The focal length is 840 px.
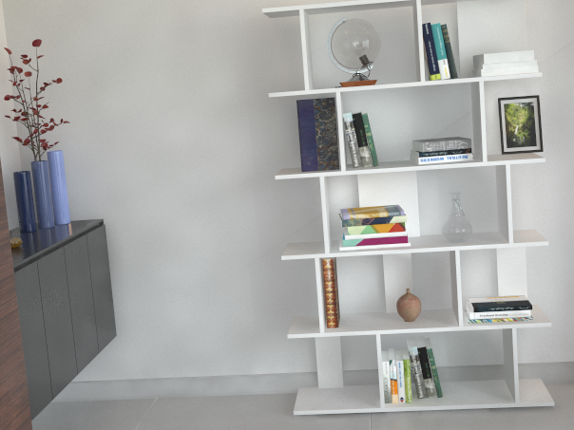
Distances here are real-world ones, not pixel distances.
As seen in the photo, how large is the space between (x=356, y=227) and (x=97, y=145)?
1.32m

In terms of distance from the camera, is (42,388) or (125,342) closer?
(42,388)

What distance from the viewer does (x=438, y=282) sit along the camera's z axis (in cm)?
397

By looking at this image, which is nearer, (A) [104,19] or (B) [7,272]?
(B) [7,272]

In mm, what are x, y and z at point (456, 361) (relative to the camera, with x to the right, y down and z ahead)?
(810, 698, 4024)

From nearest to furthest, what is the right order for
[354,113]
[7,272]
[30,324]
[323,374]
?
[7,272] < [30,324] < [354,113] < [323,374]

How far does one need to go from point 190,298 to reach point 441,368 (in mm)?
1253

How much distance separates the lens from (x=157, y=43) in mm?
3923

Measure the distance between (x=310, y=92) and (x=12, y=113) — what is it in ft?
4.86

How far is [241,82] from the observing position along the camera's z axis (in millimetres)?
3914

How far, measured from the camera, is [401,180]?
388 cm

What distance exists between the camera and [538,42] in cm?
376

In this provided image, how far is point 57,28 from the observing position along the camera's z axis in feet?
13.0

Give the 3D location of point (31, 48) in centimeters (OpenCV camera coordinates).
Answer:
(-122, -79, 399)

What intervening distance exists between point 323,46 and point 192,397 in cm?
182

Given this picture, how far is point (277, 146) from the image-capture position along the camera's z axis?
3.94 m

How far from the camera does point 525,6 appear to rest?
371 centimetres

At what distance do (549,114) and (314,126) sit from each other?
108 centimetres

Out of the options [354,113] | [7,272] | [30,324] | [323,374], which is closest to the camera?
[7,272]

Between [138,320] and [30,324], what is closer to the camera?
[30,324]

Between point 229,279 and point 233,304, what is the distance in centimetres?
12

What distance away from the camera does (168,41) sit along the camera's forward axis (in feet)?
12.9

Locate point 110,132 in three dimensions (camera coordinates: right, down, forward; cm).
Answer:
(-84, -40, 401)
